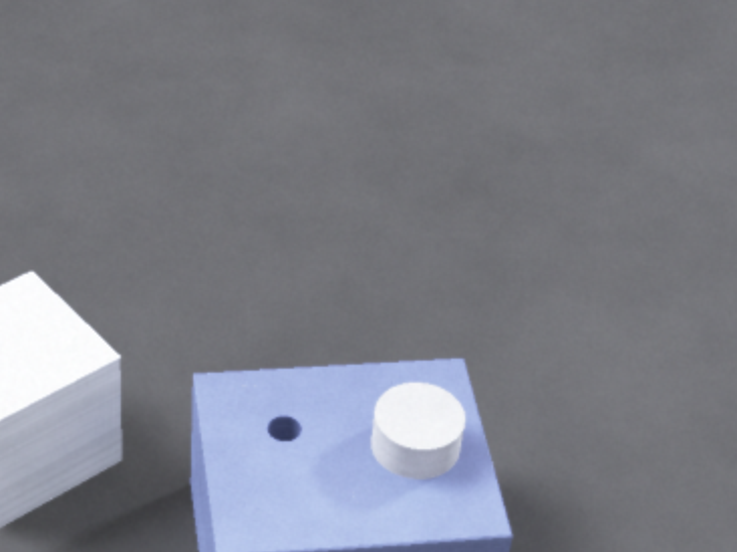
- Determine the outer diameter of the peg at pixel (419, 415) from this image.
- Approx. 24mm.
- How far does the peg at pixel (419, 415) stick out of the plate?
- Approx. 12mm.
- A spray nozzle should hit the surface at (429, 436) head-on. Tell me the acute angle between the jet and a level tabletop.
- Approx. 89°.
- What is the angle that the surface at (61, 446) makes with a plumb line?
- Approx. 0°.
